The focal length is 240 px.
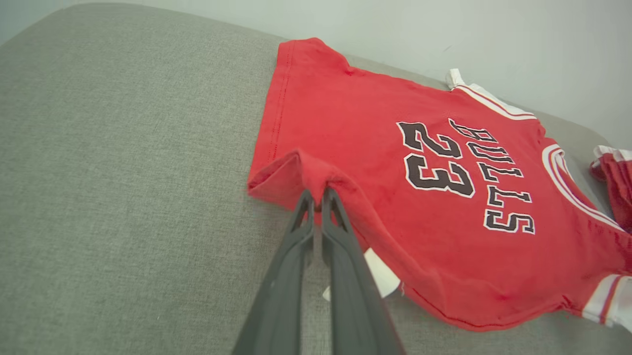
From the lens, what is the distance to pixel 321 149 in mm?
216

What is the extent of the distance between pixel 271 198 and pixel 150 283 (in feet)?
0.294

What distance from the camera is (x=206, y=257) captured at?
15.5 centimetres

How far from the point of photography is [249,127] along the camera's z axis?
0.708ft

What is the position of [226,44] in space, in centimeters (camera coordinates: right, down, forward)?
(-10.6, -15.1, 28.5)

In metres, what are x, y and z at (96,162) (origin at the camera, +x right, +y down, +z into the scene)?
(-0.160, -0.006, 0.170)

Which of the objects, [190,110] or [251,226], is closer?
[251,226]

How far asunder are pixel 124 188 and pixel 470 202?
0.289 m

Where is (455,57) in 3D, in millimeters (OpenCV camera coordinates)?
(312, -251, 521)

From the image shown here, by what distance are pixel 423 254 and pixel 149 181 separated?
213 mm

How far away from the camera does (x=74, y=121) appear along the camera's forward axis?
185mm

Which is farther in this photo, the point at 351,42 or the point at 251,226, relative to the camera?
the point at 351,42

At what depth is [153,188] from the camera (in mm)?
169

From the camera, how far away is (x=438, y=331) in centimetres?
16.7

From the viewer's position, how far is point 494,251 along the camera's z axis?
0.674 ft

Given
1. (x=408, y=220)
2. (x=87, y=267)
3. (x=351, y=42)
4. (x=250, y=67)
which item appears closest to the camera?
(x=87, y=267)

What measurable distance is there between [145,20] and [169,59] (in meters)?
0.098

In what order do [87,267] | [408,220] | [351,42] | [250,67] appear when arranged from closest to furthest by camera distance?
[87,267] < [408,220] < [250,67] < [351,42]

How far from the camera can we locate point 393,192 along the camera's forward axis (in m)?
0.210

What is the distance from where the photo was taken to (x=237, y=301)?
0.147m

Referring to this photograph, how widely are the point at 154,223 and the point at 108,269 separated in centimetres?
3.6

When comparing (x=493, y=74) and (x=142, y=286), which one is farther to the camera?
(x=493, y=74)

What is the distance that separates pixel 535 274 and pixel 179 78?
37.5cm
